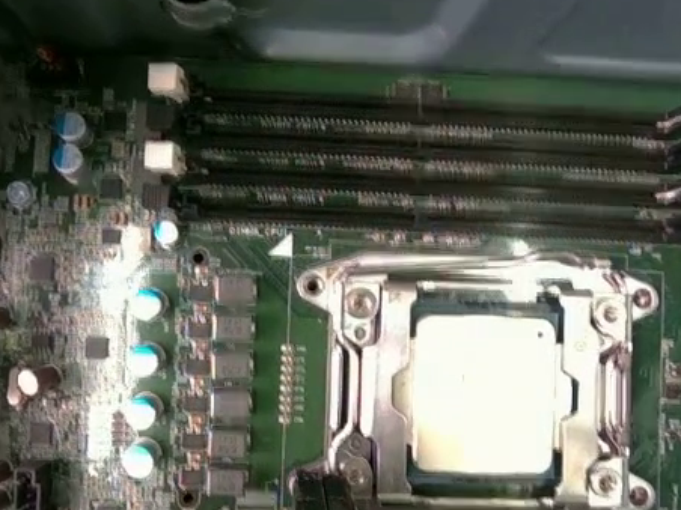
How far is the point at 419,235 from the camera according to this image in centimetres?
17.4

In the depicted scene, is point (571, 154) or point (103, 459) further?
point (571, 154)

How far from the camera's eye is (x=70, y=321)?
160 millimetres

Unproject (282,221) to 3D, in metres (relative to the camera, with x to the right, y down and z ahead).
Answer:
(-0.016, -0.009, 0.169)

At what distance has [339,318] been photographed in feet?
0.539

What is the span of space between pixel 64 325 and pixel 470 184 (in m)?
0.122

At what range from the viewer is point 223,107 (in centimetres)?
16.9

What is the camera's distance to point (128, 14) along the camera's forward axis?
0.153m

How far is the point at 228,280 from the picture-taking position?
0.525 feet

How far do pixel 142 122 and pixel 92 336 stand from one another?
0.062 meters

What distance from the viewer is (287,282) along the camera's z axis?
16.8cm

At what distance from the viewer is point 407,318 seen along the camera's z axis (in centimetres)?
16.4

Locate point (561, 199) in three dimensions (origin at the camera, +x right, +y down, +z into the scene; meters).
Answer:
(0.063, -0.016, 0.178)

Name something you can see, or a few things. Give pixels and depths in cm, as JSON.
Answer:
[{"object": "motherboard", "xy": [265, 292], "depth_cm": 16.8}, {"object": "cpu", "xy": [482, 390], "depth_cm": 16.4}]

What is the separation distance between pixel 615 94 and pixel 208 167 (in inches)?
4.72

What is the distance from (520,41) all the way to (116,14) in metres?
0.105
